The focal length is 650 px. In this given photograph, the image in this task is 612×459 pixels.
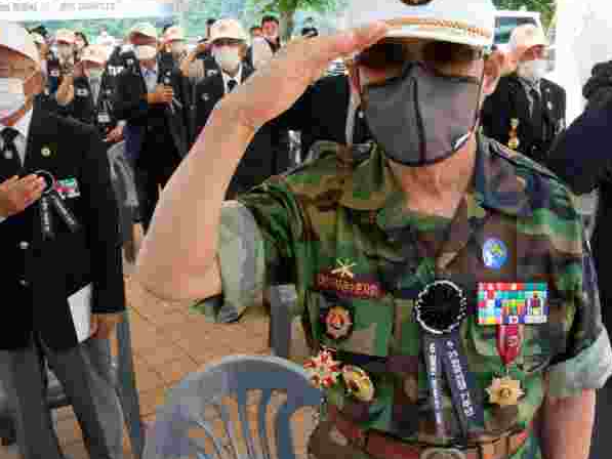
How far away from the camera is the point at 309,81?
1049 millimetres

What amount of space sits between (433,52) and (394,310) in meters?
0.48

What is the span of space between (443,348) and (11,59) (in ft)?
7.59

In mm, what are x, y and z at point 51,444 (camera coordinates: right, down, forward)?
(-1123, 961, 3026)

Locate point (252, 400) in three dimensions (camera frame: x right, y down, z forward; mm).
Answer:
(-305, 1001, 3833)

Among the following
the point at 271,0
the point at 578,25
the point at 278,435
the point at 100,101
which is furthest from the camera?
the point at 271,0

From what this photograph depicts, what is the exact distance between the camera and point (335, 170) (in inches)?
52.1

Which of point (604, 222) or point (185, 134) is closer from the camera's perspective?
point (604, 222)

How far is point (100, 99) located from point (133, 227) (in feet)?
5.94

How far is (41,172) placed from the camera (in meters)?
2.75

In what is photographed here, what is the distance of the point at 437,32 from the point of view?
3.53ft

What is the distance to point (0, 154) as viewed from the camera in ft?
9.12

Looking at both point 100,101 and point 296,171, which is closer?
point 296,171

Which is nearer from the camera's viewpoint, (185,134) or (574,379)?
(574,379)

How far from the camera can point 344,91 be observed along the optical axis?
426cm

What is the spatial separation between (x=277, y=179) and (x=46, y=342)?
1.92m

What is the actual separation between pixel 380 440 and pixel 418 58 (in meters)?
0.73

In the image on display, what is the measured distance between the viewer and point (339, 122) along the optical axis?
422 centimetres

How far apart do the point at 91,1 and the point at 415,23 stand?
16.3 metres

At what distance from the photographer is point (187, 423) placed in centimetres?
177

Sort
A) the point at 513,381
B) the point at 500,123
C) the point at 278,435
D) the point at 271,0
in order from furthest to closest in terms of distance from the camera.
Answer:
the point at 271,0 → the point at 500,123 → the point at 278,435 → the point at 513,381

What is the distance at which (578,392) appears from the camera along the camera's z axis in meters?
1.33

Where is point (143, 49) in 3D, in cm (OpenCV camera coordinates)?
(-177, -199, 749)
